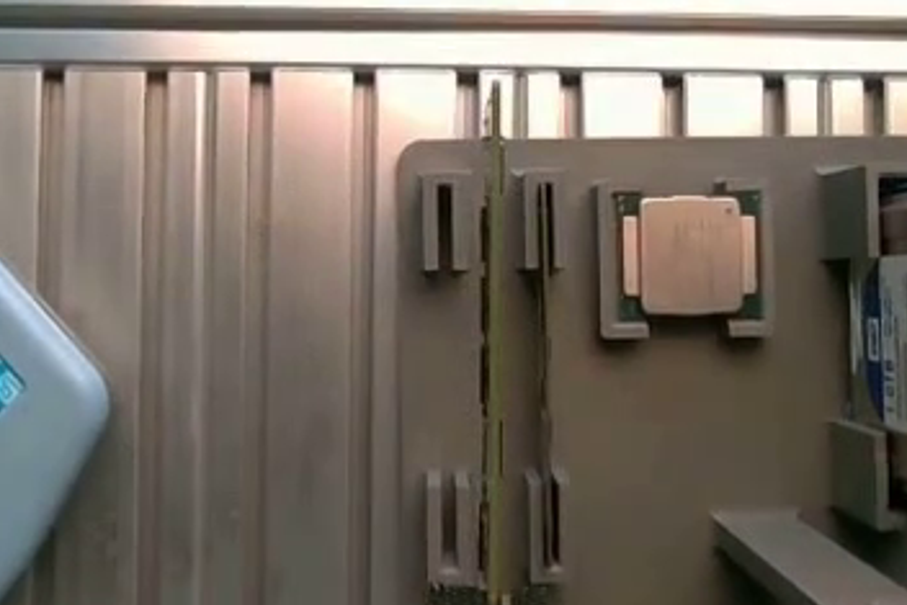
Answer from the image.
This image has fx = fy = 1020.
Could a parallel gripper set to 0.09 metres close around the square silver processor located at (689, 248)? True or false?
True

